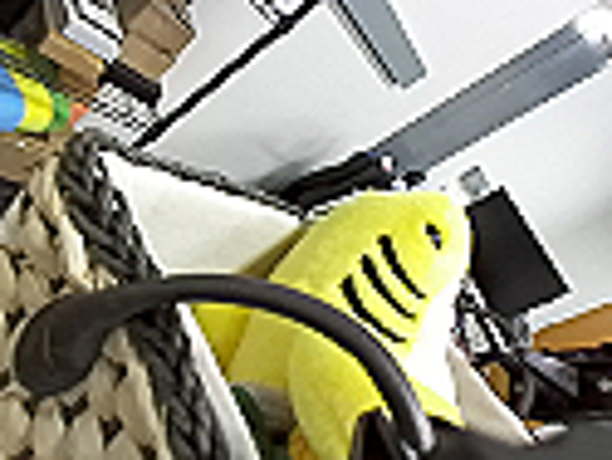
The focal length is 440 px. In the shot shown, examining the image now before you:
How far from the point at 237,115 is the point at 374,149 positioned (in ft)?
2.474

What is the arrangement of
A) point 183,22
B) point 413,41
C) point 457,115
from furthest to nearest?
point 457,115
point 413,41
point 183,22

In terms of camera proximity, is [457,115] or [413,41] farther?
[457,115]

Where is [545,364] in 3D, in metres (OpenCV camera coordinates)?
(0.207, 0.116, 0.371)

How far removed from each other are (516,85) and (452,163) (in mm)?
591

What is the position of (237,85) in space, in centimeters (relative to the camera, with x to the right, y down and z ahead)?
(-24.4, -51.5, 158.7)

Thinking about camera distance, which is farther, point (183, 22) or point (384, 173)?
point (384, 173)

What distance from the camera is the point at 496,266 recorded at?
209.1cm

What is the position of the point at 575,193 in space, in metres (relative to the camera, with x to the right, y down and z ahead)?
(2.140, -0.292, 3.454)

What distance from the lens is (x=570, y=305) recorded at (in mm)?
4082

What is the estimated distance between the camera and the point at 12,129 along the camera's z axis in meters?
1.057

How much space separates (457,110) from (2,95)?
1.780 m

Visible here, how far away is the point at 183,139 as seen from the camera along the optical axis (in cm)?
175.5

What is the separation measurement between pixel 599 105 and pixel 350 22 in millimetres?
1744

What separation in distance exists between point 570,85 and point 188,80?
1815 mm

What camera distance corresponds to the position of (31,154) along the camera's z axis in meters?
1.101

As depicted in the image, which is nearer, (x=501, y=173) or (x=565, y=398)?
(x=565, y=398)

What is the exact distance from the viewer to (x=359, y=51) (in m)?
1.603

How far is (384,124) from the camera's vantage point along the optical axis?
2021mm

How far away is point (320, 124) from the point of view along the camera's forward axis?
1903 millimetres

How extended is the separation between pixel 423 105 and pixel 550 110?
0.830 m

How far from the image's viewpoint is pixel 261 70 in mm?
1559

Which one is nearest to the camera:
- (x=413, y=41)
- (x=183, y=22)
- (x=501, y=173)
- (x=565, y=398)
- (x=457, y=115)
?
(x=565, y=398)
